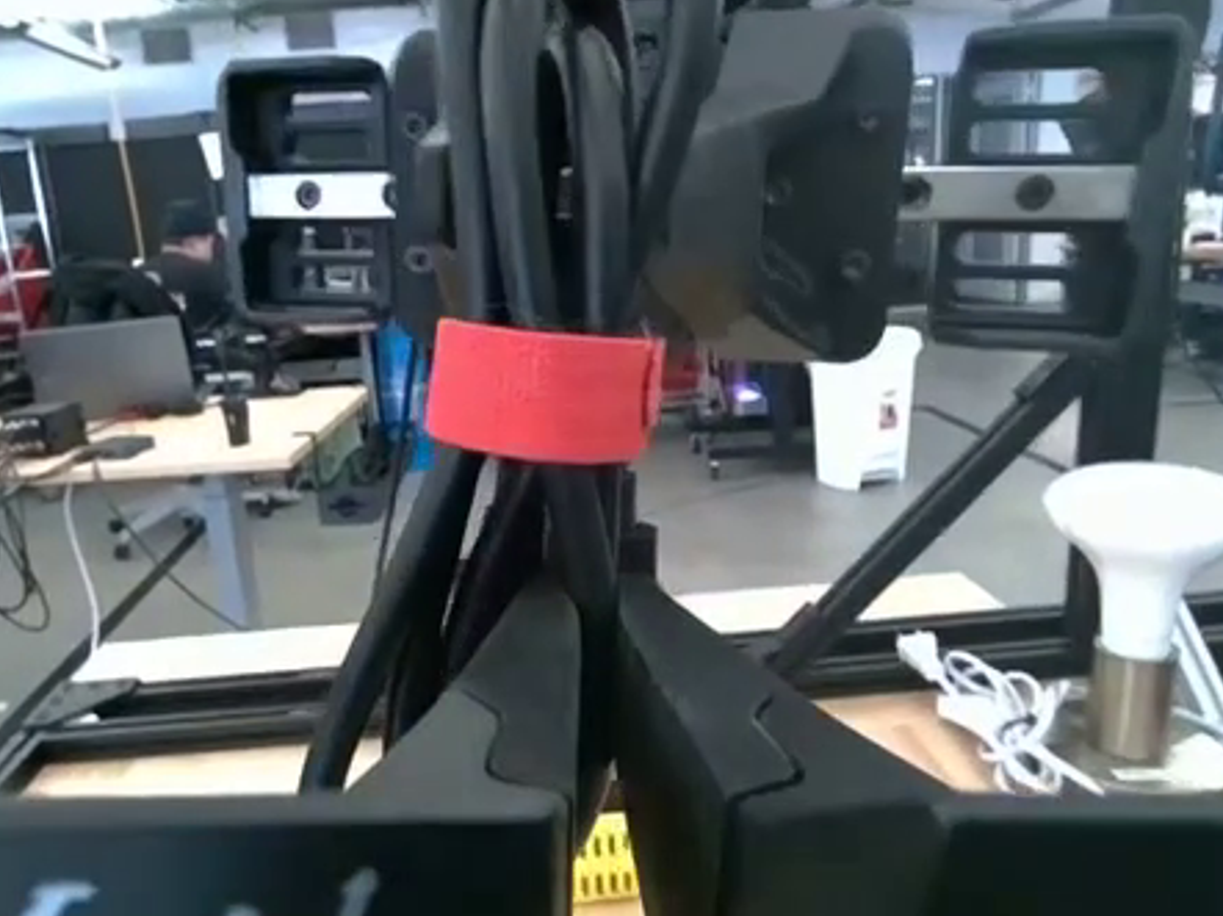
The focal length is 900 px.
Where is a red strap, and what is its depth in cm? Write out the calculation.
Position in the image: (543, 391)
Endpoints: (431, 385), (660, 407)
Size in pixels = sqrt((660 - 431)**2 + (407 - 385)**2) = 230 px
Real size ~ 2.4 cm
Depth = focal length * real size / size in pixels = 900 * 2.4 / 230 = 9.4 cm
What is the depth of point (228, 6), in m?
4.802
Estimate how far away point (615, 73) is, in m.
0.096
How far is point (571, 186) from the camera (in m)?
0.096
